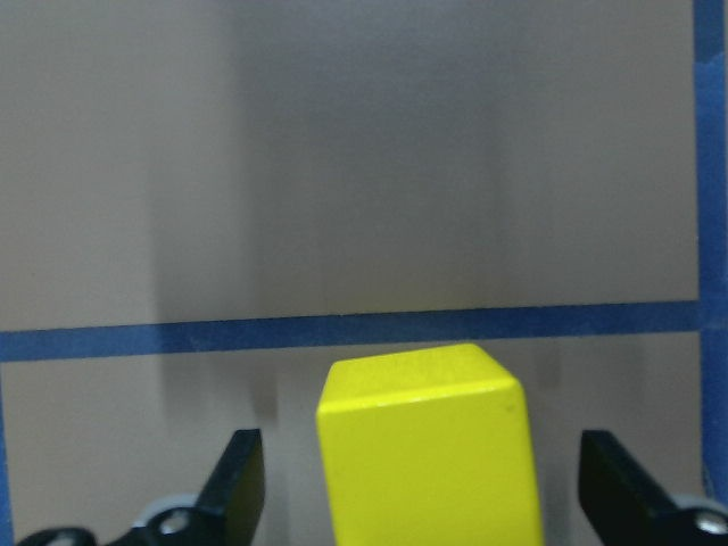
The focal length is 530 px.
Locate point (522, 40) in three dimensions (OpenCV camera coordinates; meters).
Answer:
(0.048, -0.075, 0.172)

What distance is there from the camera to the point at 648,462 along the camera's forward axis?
181 mm

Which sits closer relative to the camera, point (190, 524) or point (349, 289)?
point (190, 524)

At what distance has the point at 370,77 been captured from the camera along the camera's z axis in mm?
173

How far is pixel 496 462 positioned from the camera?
0.13 meters

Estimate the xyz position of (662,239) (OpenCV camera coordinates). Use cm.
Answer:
(9.6, -1.1, 17.5)

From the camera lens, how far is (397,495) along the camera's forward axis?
0.419 ft

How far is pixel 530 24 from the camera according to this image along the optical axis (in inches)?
6.74

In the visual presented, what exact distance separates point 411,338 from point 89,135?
0.411 ft

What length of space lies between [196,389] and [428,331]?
0.264 feet

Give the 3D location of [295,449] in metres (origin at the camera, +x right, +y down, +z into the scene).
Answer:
(-0.027, 0.060, 0.181)

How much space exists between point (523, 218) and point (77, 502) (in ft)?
0.59

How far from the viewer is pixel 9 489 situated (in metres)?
0.18

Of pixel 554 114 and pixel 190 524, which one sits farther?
pixel 554 114

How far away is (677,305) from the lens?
6.96 inches

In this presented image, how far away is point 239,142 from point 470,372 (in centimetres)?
10.4

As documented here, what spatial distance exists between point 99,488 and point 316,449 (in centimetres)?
7.6

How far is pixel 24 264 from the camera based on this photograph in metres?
0.18

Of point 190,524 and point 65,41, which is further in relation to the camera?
point 65,41

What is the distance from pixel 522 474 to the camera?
127mm

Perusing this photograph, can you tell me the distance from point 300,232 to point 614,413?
4.80 inches
